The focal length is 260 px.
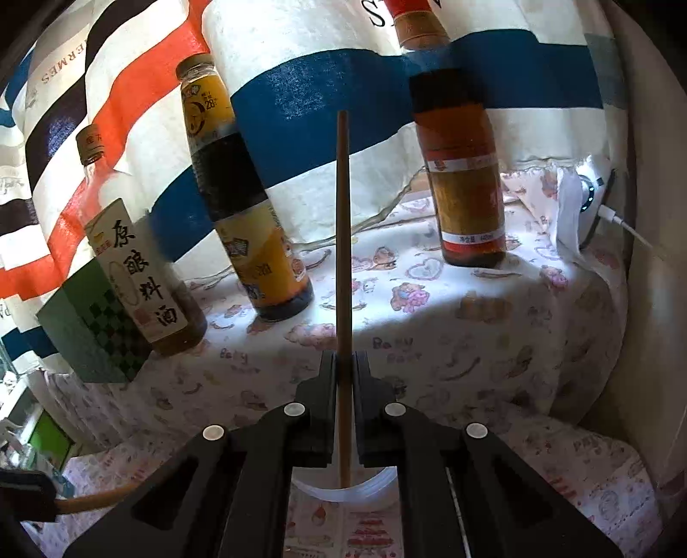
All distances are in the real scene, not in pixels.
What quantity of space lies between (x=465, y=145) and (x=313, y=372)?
0.21 meters

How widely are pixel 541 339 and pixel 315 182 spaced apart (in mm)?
224

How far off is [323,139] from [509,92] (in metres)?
0.14

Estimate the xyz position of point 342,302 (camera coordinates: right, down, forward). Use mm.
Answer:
(0, 6, 113)

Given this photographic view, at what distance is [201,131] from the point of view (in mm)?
147

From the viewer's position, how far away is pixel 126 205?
162 millimetres

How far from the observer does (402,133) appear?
163mm

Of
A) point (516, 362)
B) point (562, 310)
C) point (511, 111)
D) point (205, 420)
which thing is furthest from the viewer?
point (205, 420)

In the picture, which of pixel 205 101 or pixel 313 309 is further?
pixel 313 309

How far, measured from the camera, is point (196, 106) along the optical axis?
0.14 metres

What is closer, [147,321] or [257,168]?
[257,168]

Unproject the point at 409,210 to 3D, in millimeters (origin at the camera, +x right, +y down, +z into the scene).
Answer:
(72, -87, 274)

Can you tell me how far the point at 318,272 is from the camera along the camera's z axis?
27.2cm

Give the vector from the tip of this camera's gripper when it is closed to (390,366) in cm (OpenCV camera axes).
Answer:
(3.5, 2.4, 6.8)

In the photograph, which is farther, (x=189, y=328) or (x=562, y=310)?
(x=189, y=328)

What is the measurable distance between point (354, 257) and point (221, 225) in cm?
13.8

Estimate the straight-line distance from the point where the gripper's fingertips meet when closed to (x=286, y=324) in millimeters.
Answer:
100

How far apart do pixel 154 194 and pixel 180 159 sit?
0.149 ft

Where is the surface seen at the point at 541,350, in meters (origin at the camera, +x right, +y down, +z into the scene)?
(0.184, 0.057, 0.190)

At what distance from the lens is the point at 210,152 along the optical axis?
157mm

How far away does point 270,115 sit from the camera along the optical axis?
11.7cm

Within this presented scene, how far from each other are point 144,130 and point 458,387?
378 mm

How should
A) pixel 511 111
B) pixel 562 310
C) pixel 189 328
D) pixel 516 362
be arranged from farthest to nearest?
pixel 189 328 > pixel 516 362 > pixel 562 310 > pixel 511 111

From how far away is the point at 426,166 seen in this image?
184 mm

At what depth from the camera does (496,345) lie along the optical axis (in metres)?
0.19

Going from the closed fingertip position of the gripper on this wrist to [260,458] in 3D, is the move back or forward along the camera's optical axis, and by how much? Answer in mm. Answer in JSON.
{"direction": "back", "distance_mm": 72}

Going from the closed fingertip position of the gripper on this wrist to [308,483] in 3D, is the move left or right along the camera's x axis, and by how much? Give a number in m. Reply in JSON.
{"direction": "left", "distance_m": 0.023}
